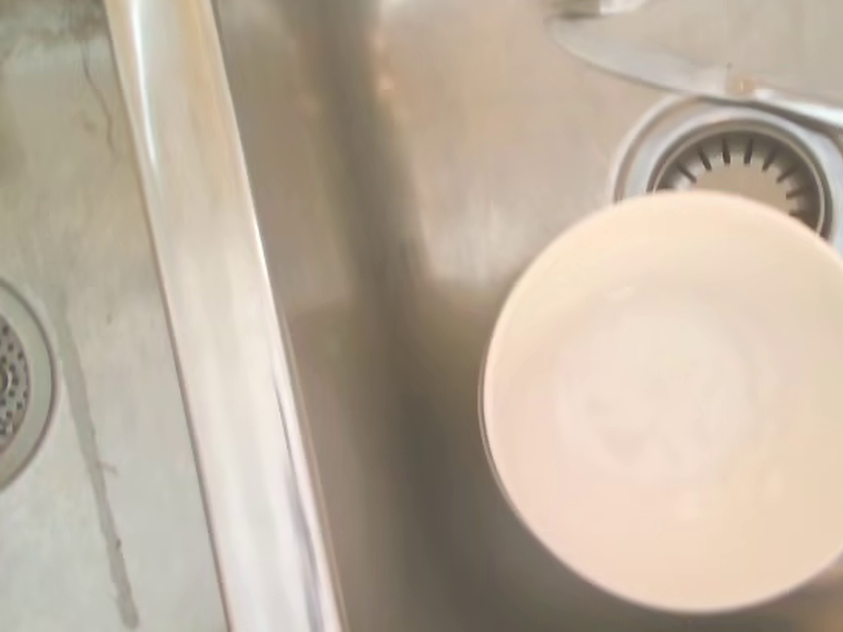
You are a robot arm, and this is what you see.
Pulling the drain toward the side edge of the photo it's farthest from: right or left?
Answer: left
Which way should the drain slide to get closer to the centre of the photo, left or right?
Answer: left
